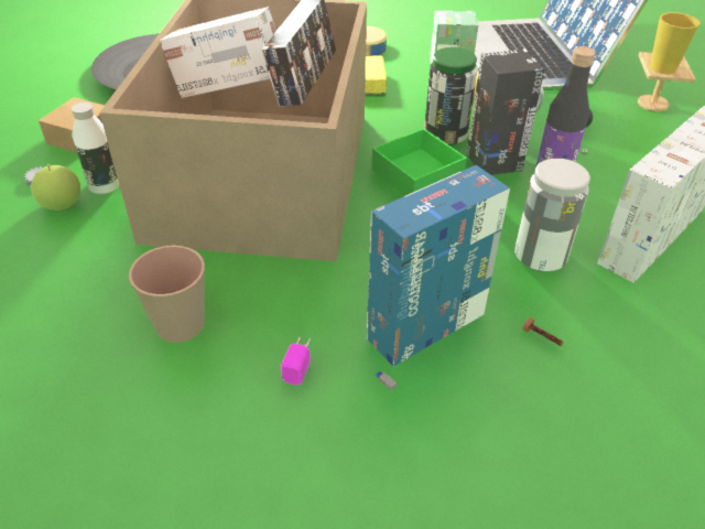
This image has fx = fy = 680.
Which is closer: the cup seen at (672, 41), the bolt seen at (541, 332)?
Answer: The bolt.
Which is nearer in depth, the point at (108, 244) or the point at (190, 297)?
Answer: The point at (190, 297).
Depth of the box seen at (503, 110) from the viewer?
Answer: 106 cm.
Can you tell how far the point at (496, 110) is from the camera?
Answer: 105 cm.
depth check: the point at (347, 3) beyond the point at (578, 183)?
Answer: Yes.
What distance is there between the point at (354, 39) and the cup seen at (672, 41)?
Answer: 59 cm.
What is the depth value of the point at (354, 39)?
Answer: 102 cm.
